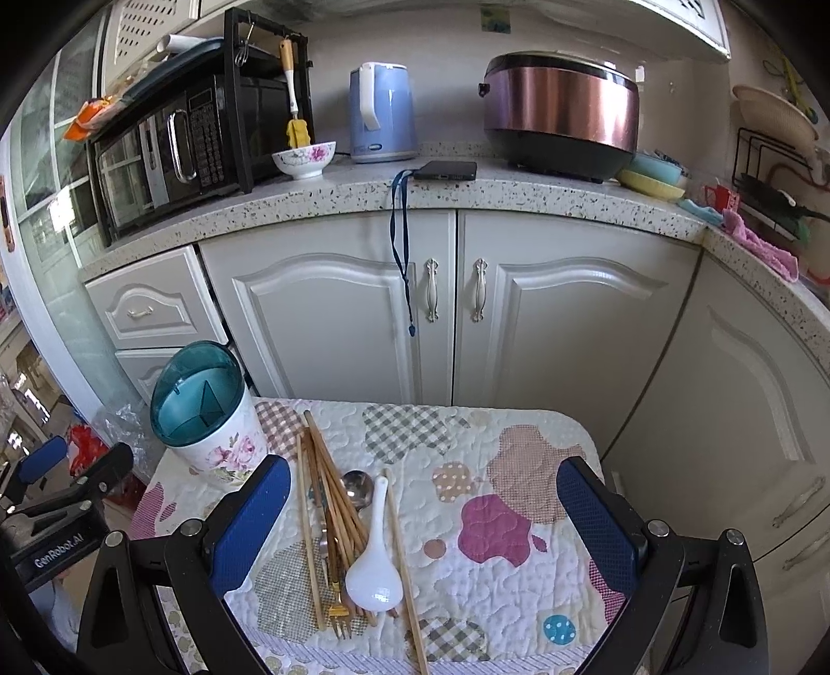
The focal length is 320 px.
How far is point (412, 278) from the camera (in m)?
0.47
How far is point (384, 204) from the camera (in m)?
0.38
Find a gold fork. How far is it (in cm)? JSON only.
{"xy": [339, 616], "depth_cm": 21.2}
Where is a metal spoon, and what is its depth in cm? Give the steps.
Pixel: (357, 488)
Edge pixels: (351, 470), (369, 506)
Size in the image = sqrt((369 - 351)**2 + (506 - 470)**2) = 40 px
Actual size ~ 4.2 cm
Depth = focal length * actual size / size in the image = 320 * 4.2 / 40 = 33.6 cm
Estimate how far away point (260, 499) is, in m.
0.09
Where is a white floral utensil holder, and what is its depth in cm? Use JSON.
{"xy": [215, 436], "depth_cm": 25.0}
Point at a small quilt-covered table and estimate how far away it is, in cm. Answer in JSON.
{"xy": [509, 561], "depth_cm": 25.9}
